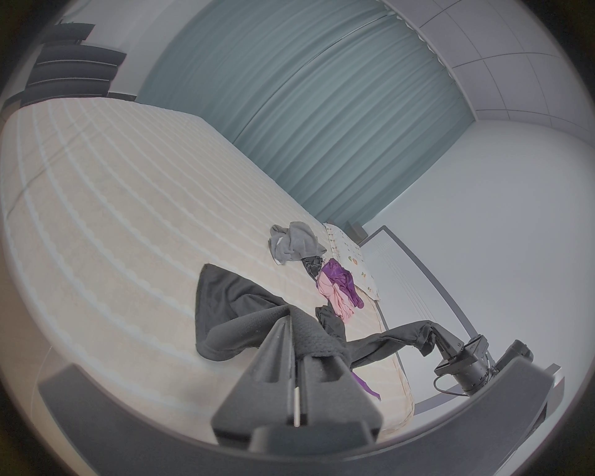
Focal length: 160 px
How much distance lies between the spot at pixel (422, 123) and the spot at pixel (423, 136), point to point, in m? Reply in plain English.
The vector from the spot at pixel (422, 123) to the spot at pixel (423, 136) has a length of 0.154 meters.
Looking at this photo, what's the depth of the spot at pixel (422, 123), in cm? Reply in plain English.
In this image, the depth of the spot at pixel (422, 123) is roughly 122.5 centimeters.
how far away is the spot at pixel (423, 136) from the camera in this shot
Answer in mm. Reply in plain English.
Along the camera's viewing axis, the spot at pixel (423, 136) is 1299 millimeters out.
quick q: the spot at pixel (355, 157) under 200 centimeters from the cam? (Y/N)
Y
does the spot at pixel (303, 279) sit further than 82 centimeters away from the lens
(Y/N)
N
